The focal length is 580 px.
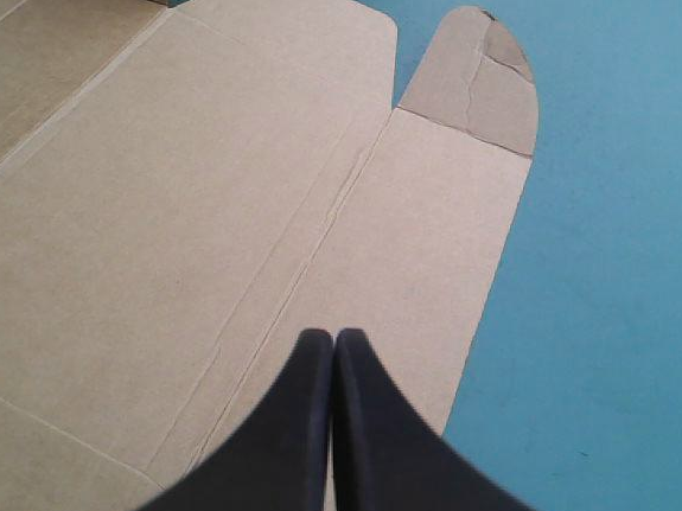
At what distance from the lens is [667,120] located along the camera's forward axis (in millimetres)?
433

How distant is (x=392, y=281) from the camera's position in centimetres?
32.9

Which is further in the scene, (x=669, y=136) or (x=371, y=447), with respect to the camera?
(x=669, y=136)

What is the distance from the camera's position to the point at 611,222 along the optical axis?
37.4 centimetres

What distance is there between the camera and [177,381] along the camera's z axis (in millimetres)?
285

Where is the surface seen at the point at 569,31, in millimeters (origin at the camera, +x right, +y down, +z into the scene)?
(187, -183, 477)

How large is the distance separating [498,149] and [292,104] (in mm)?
143

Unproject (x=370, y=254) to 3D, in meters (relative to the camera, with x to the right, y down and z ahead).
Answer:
(0.017, -0.001, 0.337)

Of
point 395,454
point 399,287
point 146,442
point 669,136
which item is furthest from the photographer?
point 669,136

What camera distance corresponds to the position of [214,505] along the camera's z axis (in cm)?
6.4

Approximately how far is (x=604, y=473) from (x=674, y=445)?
43 millimetres

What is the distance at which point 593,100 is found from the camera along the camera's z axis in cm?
43.5

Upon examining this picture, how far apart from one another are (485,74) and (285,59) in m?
0.15

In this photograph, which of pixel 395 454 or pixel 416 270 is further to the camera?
pixel 416 270

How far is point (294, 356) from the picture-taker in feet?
0.35

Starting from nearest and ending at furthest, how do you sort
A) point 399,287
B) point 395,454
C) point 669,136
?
point 395,454, point 399,287, point 669,136

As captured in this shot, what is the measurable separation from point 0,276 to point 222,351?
0.12m

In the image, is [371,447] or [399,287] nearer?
[371,447]

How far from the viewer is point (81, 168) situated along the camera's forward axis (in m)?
0.34

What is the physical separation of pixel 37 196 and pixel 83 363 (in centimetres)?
10.8

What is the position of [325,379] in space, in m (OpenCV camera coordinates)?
(-0.003, 0.020, 0.098)

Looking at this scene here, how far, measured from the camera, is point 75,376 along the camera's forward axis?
279 millimetres

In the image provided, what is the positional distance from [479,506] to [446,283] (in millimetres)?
272
